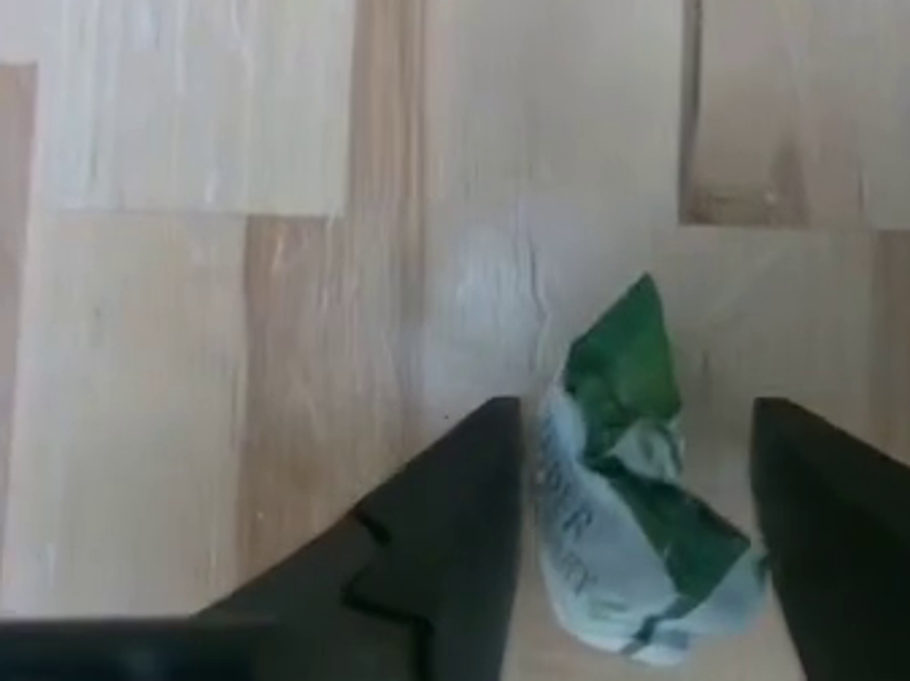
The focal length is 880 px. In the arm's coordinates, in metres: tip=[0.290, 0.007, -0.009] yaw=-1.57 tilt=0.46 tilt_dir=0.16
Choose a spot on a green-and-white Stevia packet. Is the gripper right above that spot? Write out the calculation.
Green-and-white Stevia packet: at (652, 568)
Going straight down, the gripper lands at: (656, 444)
Gap right in the picture: about -0.001 m
Gap up in the picture: about -0.011 m
Picture right, in the arm's axes = (cos(yaw), sin(yaw)) = (cos(-1.57), sin(-1.57)) = (0.001, -1.000)
Picture up, in the arm's axes = (-sin(yaw), cos(yaw)) = (1.000, 0.001)
Move = gap right * picture right + gap up * picture up = -0.001 * (0.001, -1.000) + (-0.011) * (1.000, 0.001) = (-0.011, 0.001) m
New position = tip + move = (0.290, 0.007) + (-0.011, 0.001) = (0.279, 0.008) m
Distance to move = sqrt((-0.011)^2 + 0.001^2) = 0.011 m
Lined up (within 0.02 m)? 0.011 < 0.02, so yes
